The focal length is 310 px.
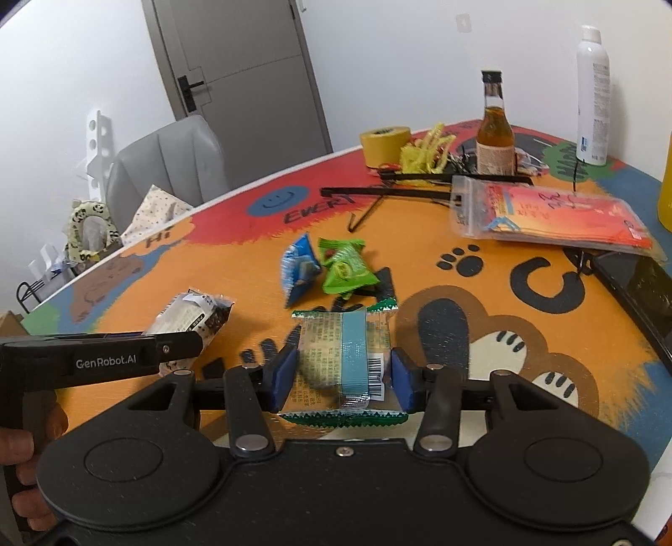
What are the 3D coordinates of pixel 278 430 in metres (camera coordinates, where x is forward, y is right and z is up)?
(0.159, -0.037, -0.085)

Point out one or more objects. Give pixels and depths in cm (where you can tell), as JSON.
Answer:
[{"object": "blue packet", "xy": [298, 269], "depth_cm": 24.9}, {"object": "green packet", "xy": [346, 266], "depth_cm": 24.9}, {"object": "wafer pack", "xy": [189, 316], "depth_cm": 21.0}, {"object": "blue band", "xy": [347, 357]}]

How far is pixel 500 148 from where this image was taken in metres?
0.327

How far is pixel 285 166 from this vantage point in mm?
1937

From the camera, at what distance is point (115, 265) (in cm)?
43.4

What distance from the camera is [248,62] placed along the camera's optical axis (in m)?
1.484

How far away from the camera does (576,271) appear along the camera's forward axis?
0.217 metres

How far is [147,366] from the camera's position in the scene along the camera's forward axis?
135 mm

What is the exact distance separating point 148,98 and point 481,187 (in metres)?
1.912

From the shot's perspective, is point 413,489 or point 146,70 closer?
point 413,489

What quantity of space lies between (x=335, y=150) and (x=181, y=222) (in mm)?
1613

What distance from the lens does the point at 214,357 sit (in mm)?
233

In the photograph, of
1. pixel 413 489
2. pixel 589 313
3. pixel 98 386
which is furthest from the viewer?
pixel 98 386

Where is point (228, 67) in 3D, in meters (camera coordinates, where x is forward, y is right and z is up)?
(1.454, -0.681, 1.232)

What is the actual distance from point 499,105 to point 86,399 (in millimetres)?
557

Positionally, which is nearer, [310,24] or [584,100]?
[584,100]

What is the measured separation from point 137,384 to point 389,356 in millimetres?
228

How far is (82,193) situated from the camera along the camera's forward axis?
1386 millimetres
